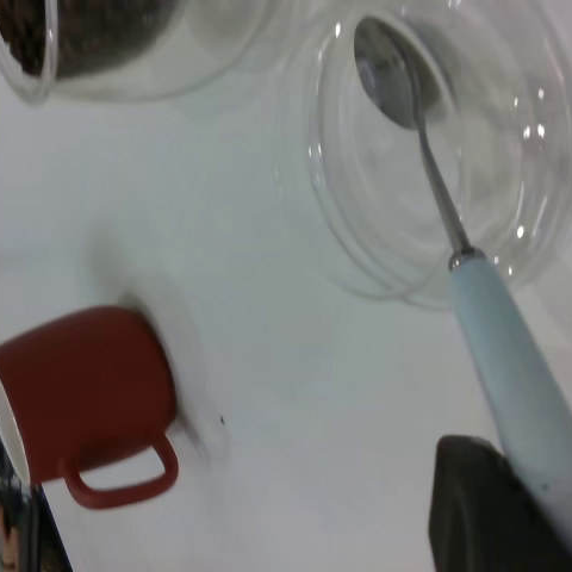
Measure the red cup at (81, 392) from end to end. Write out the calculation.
Real size ≈ 10.9 cm
Edges: (57, 320), (119, 505)
Size in the image = √((119 - 57)² + (505 - 320)²) = 195 px
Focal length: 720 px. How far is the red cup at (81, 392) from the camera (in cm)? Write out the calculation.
Depth = focal length × real size / size in the image = 720 × 10.9 / 195 = 40.2 cm
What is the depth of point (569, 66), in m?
0.154
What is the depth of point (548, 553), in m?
0.087
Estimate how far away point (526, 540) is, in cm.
9.1
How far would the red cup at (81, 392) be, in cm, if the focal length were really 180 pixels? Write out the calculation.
Depth = focal length × real size / size in the image = 180 × 10.9 / 195 = 10.1 cm
